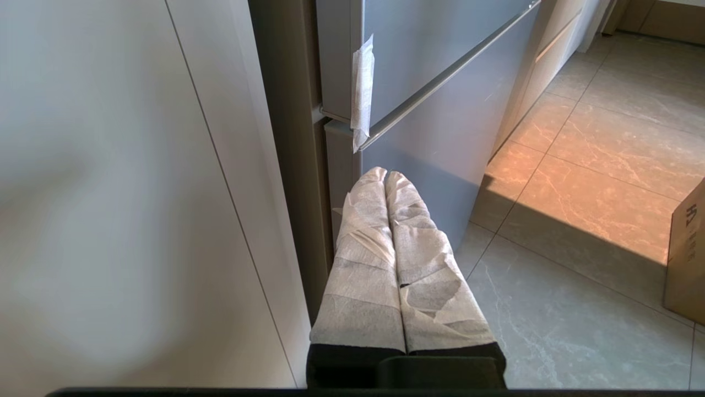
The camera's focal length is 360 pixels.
Q: Tell me the distance from the viewpoint to the floor at (550,308).
a: 1882 mm b: 629 mm c: 1088 mm
A: c
Q: What distance is pixel (674,23) from the camera at?
a: 1269 mm b: 2372 mm
A: b
Q: Pixel (670,361) or pixel (294,51), which one's closer?
a: pixel (670,361) b: pixel (294,51)
A: b
